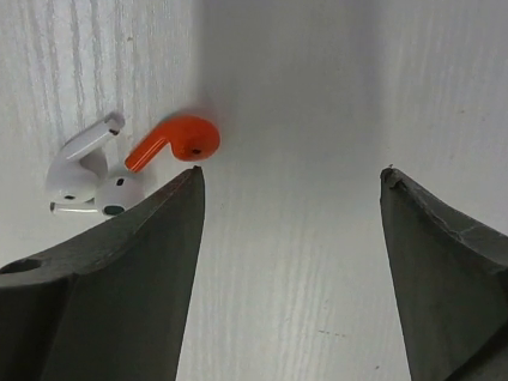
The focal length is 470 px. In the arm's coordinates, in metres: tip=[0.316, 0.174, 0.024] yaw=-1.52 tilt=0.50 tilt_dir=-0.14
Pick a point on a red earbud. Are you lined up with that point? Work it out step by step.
Red earbud: pixel (193, 138)
Going straight down, the gripper lands at: (288, 155)
Gap right in the picture ~ -0.031 m
Gap up in the picture ~ 0.012 m
Picture right, in the arm's axes = (cos(yaw), sin(yaw)) = (cos(-1.52), sin(-1.52)) = (0.051, -0.999)
Picture up, in the arm's axes = (-sin(yaw), cos(yaw)) = (0.999, 0.051)
Move = gap right * picture right + gap up * picture up = -0.031 * (0.051, -0.999) + 0.012 * (0.999, 0.051) = (0.010, 0.032) m
Goal = tip + move = (0.316, 0.174) + (0.010, 0.032) = (0.326, 0.206) m
Length of the move = sqrt(0.010**2 + 0.032**2) = 0.034 m
Lined up (within 0.02 m)? 0.034 >= 0.02, so no
